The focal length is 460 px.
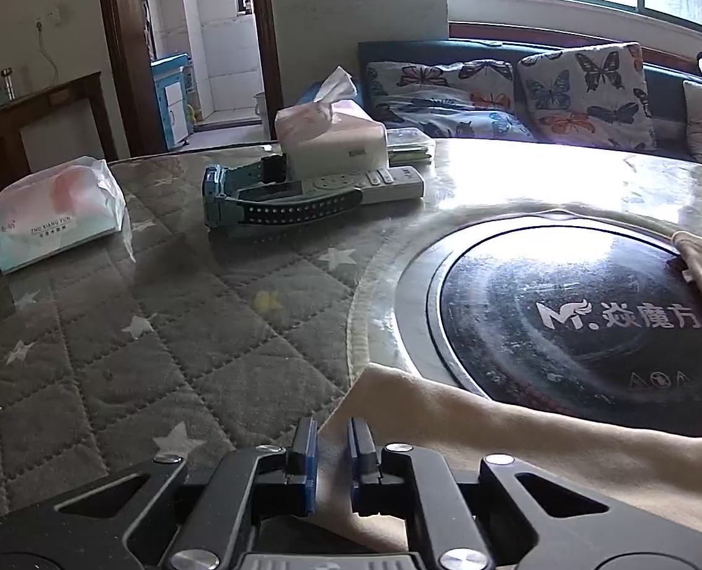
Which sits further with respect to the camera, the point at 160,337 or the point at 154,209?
the point at 154,209

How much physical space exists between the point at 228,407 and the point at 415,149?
33.9cm

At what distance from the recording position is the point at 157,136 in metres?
2.29

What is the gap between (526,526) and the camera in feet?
0.22

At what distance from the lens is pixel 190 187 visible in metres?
0.44

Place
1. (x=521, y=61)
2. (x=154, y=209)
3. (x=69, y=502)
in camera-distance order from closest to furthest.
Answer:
(x=69, y=502) → (x=154, y=209) → (x=521, y=61)

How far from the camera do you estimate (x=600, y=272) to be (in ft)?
0.90

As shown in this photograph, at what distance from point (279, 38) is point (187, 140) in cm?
172.6

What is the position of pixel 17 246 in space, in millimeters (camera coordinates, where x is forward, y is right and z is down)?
(312, -277, -37)

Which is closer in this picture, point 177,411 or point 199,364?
point 177,411

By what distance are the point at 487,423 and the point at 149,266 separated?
0.822 ft

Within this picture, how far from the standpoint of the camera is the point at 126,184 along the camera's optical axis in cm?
47.9

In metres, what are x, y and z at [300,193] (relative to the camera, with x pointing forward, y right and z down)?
(0.361, -0.040, -0.073)

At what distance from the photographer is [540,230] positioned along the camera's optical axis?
324mm

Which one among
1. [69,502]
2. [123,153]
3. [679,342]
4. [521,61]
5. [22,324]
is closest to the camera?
[69,502]

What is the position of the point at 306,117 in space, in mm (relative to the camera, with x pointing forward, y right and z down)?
(393, -38, -150)

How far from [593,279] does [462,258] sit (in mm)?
88

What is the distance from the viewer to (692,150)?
1.64m

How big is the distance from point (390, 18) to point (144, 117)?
52.44 inches

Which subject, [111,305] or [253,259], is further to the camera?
[253,259]

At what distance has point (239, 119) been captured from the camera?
3645mm

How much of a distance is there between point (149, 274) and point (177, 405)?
0.440 feet

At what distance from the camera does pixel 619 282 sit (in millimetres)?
265
